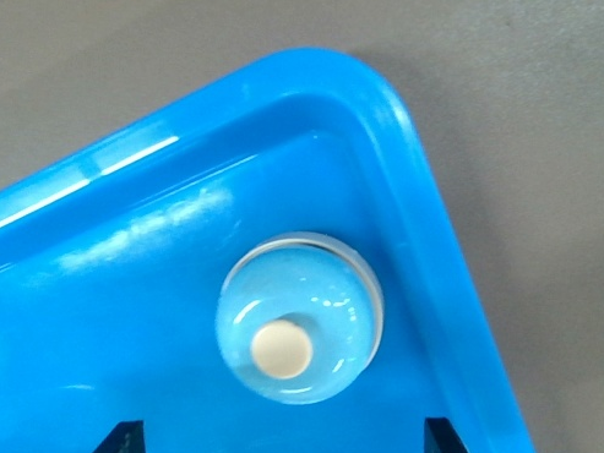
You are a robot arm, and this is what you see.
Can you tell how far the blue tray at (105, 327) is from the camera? Around 212 mm.
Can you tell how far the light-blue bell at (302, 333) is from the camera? Around 151 mm.
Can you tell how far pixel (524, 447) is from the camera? Around 154 mm.
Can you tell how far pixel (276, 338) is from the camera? Around 152 mm.
